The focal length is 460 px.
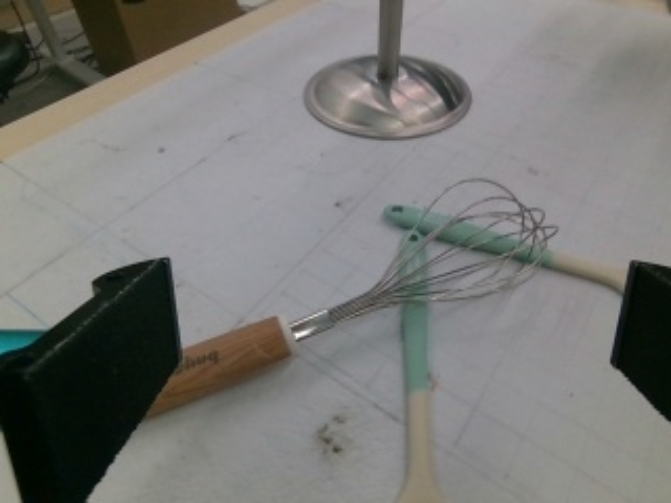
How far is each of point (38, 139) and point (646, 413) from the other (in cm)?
45.6

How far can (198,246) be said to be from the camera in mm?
289

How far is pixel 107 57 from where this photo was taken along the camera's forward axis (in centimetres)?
171.0

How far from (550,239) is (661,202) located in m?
0.092

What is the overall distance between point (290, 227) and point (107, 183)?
0.145 metres

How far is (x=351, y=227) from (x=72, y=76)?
6.003ft

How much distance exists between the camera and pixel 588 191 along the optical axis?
1.020 ft

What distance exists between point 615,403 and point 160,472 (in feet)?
0.687

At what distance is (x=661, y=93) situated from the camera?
0.397 m

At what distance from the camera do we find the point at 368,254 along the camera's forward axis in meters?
0.279

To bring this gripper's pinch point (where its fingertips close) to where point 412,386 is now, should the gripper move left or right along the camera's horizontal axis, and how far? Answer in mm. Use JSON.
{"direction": "right", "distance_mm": 23}

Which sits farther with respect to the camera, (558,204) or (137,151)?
(137,151)

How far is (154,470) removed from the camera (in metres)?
0.199

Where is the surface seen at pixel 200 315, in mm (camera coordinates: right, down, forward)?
(-74, 35, 253)

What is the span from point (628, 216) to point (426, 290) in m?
0.152

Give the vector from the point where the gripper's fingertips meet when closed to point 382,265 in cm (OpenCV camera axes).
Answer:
(1.5, 0.1, 16.0)

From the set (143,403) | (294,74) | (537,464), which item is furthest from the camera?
(294,74)

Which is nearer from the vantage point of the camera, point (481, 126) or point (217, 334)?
point (217, 334)

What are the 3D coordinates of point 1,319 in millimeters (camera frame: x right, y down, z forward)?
(-184, 38, 256)

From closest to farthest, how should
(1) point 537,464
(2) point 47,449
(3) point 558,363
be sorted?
1. (2) point 47,449
2. (1) point 537,464
3. (3) point 558,363

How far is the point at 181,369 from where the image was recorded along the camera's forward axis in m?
0.209

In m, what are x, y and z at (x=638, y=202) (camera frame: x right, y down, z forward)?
(0.207, -0.034, 0.301)

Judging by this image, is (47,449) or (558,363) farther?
(558,363)

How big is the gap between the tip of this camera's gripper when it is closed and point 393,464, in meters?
0.118

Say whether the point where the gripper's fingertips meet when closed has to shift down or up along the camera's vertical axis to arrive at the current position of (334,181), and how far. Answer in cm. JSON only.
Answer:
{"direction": "up", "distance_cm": 5.8}

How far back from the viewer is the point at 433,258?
0.902ft

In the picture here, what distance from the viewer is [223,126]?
0.381m
